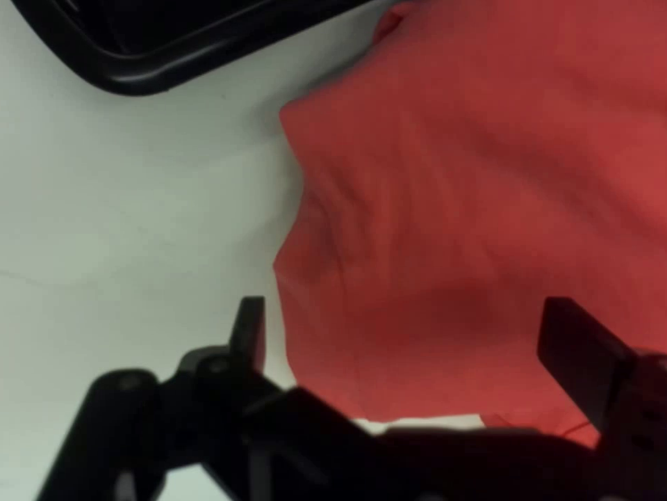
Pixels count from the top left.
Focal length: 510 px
Q: Of point [622, 202] and point [20, 99], which one is farther from the camera?
a. point [20, 99] b. point [622, 202]
A: a
Q: Of point [121, 290] and point [404, 33], which one is farther from the camera?
a. point [121, 290] b. point [404, 33]
A: a
Q: Of point [96, 181] and point [369, 97], which one is farther from the camera?
a. point [369, 97] b. point [96, 181]
A: b
